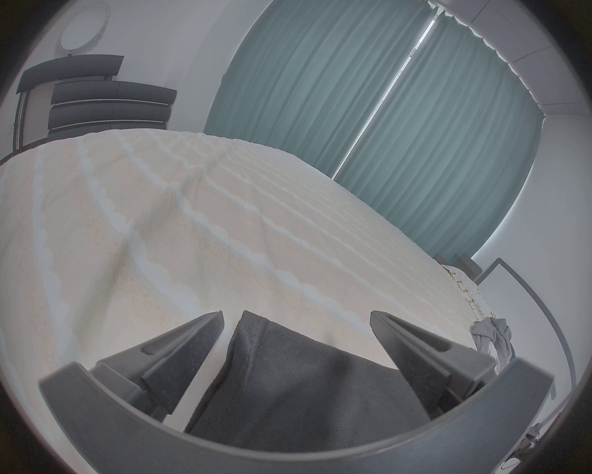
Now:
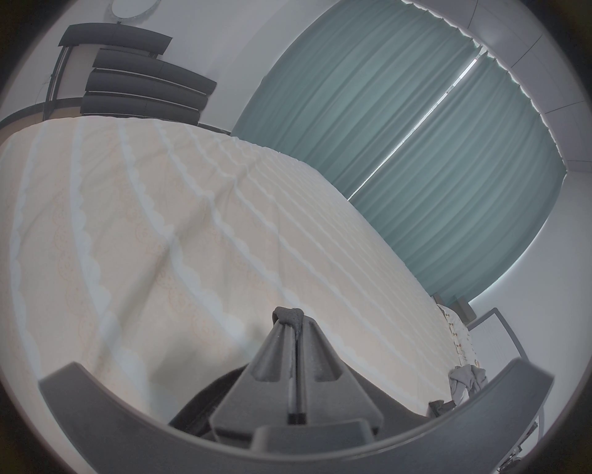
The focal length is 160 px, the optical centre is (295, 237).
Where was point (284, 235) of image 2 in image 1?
[268, 215]
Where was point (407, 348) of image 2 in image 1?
[426, 312]
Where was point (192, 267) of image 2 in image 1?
[158, 262]
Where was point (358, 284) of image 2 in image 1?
[360, 254]
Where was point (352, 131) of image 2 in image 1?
[322, 111]
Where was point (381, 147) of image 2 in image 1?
[354, 121]
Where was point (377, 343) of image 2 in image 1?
[396, 313]
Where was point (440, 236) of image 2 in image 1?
[431, 198]
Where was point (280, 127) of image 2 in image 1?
[248, 121]
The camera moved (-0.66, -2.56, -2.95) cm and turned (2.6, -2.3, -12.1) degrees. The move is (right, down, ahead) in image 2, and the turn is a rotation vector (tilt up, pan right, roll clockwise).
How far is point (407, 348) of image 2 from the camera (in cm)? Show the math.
Match in image 1: (426, 312)
Lens distortion: too large to triangulate
Depth by eye ≈ 26.6 cm
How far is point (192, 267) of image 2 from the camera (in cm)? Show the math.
Match in image 1: (158, 262)
Lens distortion: too large to triangulate
Depth by eye ≈ 13.0 cm
